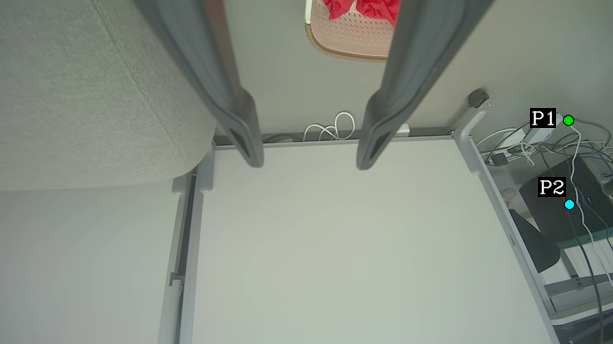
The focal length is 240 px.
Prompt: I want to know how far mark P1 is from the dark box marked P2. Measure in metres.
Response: 0.560

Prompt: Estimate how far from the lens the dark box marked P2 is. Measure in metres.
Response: 1.286

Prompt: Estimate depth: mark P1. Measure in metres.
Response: 1.068

